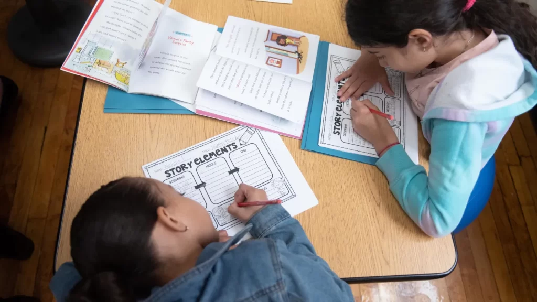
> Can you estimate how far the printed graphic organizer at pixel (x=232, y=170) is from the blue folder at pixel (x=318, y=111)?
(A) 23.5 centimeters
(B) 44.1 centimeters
(A) 23.5 centimeters
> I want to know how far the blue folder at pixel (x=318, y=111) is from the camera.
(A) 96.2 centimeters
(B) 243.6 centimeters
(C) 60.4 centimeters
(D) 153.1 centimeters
(A) 96.2 centimeters
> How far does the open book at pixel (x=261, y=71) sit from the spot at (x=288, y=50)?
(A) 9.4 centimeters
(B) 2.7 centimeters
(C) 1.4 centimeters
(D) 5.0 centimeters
(A) 9.4 centimeters
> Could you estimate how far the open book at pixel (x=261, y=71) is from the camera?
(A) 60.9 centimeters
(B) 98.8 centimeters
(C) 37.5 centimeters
(B) 98.8 centimeters
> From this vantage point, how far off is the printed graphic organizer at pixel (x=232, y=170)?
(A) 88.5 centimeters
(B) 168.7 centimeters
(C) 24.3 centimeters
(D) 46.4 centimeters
(A) 88.5 centimeters
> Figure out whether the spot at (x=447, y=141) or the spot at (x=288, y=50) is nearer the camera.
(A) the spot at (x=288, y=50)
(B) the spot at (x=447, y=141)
(B) the spot at (x=447, y=141)
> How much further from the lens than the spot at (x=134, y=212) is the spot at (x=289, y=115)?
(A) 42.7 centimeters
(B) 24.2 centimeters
(B) 24.2 centimeters
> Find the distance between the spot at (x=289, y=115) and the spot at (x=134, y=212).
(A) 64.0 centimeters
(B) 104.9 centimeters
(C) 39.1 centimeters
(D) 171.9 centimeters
(C) 39.1 centimeters
